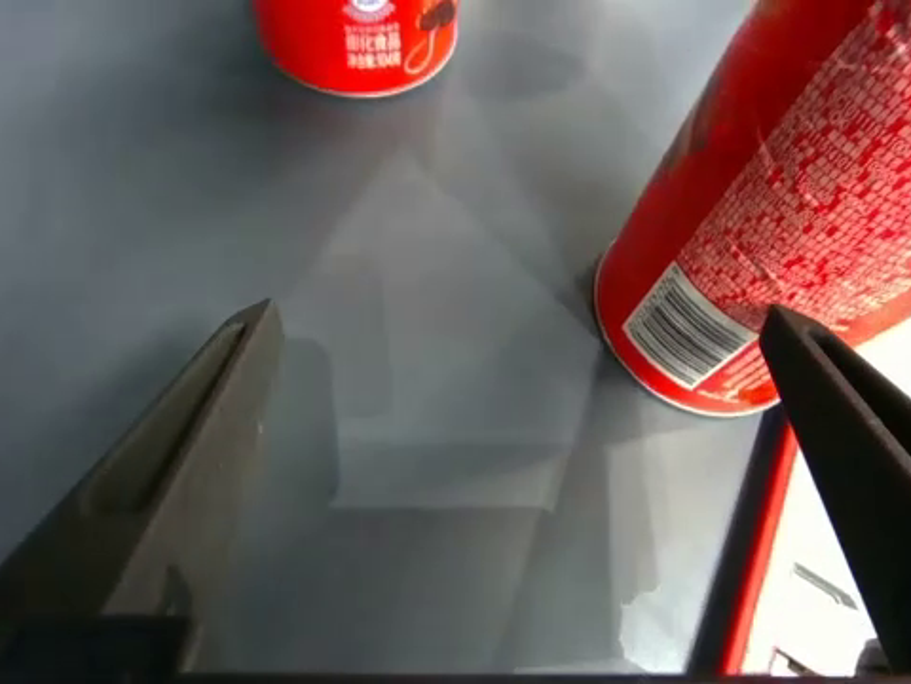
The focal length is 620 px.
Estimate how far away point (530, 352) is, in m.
0.172
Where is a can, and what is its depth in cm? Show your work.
Pixel: (359, 48)
Edges: (266, 48), (454, 48)
Size in the image = 454 - 266 = 188 px
True size: about 5.8 cm
Depth = focal length * true size / size in the image = 620 * 5.8 / 188 = 19.1 cm
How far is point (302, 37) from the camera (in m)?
0.177
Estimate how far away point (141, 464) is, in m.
0.084
